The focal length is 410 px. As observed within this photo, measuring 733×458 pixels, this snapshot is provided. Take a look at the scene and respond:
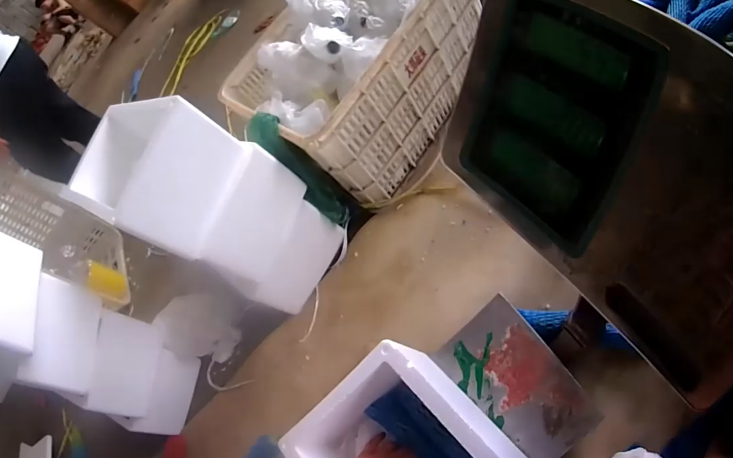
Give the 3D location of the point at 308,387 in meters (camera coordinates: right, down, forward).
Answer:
(-0.105, 0.323, 0.793)

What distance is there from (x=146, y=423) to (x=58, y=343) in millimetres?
307

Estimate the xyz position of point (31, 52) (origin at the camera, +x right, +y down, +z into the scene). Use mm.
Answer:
(-1076, -593, 930)

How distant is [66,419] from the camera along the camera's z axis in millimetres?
1077

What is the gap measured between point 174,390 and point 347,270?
506mm

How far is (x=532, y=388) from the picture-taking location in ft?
1.911

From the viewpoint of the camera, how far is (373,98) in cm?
75.3

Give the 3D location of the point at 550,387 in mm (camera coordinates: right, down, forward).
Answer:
(303, 243, 569)

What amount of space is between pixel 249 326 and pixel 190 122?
0.527m

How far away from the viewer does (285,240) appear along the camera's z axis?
0.799m

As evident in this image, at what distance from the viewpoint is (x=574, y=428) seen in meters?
0.522

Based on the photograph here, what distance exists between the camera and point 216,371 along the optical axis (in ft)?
3.057

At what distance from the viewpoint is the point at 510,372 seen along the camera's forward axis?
609 millimetres

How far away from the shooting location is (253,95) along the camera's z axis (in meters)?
0.970

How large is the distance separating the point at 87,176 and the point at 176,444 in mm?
706

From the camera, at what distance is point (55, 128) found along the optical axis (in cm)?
105.0

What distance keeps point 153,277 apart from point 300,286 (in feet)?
2.495

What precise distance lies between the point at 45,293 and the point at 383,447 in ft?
2.239
